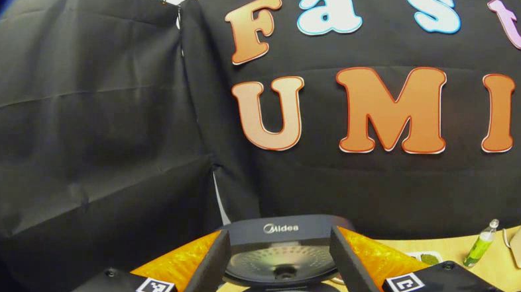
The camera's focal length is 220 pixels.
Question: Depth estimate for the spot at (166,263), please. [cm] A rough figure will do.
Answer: 10

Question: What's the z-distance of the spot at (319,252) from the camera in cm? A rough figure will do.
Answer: 25

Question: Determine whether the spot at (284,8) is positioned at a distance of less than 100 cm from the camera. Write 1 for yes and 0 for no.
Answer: 1

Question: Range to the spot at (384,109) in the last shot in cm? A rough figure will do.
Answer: 60

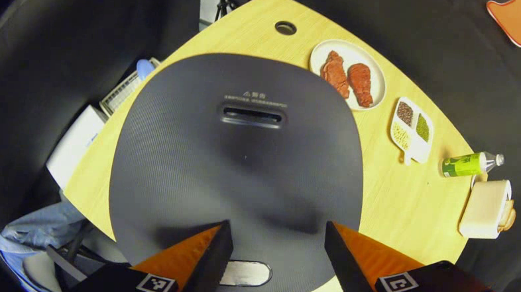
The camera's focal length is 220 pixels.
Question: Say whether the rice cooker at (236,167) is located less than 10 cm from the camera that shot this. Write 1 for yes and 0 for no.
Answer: 0

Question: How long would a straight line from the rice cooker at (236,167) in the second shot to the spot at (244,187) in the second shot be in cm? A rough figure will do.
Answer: 2

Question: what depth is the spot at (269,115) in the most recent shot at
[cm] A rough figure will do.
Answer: 18

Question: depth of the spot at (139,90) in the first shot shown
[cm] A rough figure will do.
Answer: 75

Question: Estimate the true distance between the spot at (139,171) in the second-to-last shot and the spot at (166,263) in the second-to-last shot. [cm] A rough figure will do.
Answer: 76

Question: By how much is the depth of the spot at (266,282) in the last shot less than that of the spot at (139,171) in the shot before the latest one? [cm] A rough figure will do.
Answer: 58

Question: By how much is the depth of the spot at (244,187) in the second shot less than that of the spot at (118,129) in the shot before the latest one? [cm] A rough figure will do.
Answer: 50

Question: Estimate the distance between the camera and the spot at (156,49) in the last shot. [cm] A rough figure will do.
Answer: 95

